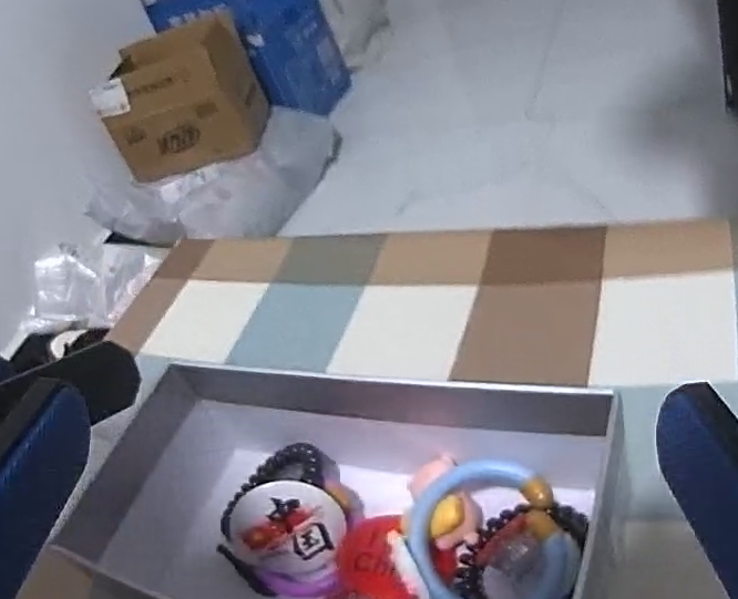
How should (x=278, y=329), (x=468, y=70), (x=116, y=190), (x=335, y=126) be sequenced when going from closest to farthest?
(x=278, y=329) < (x=116, y=190) < (x=335, y=126) < (x=468, y=70)

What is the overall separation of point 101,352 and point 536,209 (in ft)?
3.071

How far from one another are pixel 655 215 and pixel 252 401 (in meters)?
0.814

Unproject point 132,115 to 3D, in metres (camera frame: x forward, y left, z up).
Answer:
(1.142, 0.427, 0.319)

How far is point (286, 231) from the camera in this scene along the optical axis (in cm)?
120.5

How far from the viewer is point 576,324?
0.300 meters

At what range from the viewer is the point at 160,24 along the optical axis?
131.3 cm

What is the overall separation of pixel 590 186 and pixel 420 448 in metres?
0.864

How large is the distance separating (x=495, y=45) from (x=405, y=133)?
360 millimetres

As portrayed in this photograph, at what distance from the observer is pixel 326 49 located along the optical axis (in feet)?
4.692

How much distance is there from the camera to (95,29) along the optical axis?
46.98 inches

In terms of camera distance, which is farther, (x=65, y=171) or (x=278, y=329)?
(x=65, y=171)

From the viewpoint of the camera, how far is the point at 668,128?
3.446 ft

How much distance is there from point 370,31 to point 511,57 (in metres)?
0.415

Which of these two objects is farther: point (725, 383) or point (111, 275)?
point (111, 275)

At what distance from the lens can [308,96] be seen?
1.394m

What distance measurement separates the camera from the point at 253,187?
1.151 m

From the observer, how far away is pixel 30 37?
106.4 cm

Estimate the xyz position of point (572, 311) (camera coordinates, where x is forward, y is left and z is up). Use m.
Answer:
(0.306, -0.093, -0.007)

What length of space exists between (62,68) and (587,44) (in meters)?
1.078

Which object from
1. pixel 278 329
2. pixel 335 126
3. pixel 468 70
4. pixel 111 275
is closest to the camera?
pixel 278 329

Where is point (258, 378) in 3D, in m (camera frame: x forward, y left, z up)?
(0.259, 0.042, -0.031)

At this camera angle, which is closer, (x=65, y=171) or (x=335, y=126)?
(x=65, y=171)
